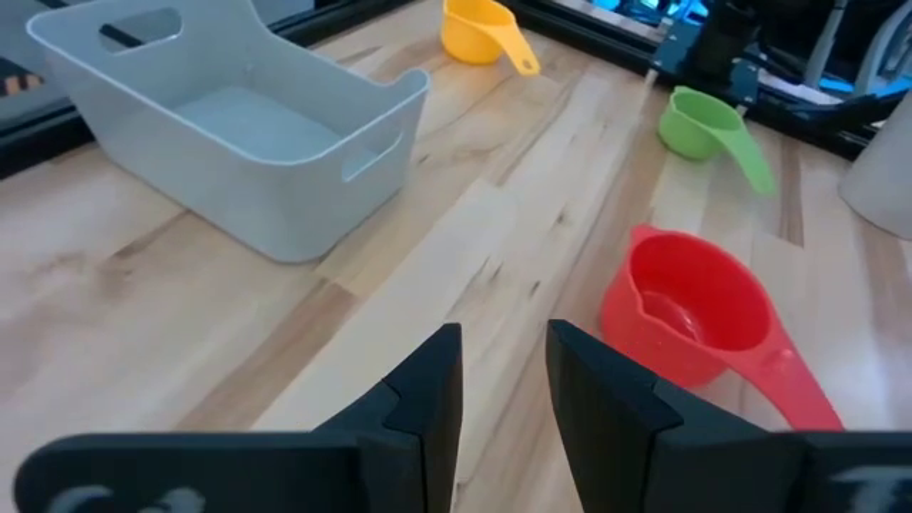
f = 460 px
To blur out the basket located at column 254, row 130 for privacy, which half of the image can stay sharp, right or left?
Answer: right
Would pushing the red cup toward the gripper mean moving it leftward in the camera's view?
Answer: yes
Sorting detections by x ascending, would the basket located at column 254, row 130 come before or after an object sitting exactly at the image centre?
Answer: before
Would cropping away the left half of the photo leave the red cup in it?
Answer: yes
